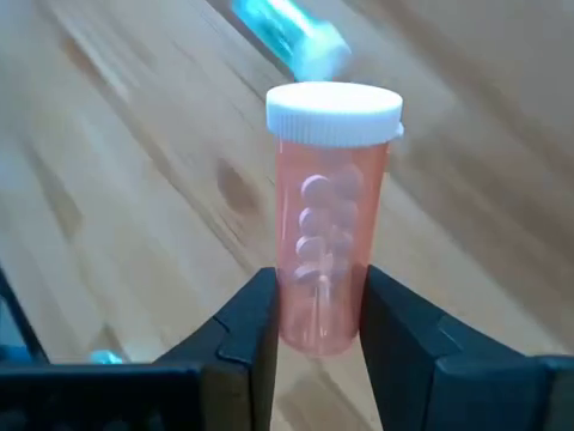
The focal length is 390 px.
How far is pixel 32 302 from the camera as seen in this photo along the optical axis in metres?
0.34

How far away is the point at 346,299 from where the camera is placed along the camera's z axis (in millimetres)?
91

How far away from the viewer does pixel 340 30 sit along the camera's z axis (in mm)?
183

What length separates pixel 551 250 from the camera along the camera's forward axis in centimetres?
14.7

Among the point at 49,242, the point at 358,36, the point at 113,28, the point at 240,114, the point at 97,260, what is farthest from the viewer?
the point at 49,242

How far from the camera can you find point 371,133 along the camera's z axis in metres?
0.07

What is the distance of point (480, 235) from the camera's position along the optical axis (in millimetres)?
159

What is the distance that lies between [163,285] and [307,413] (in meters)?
0.12

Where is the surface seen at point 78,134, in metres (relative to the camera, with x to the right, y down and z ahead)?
(-0.158, -0.061, 0.291)

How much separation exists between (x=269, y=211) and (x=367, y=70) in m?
0.09

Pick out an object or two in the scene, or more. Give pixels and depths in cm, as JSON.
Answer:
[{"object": "pink bottle", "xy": [327, 216], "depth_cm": 8.2}]

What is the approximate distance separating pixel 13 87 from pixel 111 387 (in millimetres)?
395

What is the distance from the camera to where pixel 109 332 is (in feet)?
0.93

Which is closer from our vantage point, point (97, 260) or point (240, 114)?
point (240, 114)

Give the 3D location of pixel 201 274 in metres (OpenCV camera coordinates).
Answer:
(-0.052, 0.036, 0.235)

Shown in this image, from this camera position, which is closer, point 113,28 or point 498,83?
point 498,83

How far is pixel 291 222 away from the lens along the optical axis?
8.7cm

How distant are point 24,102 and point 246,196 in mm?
247
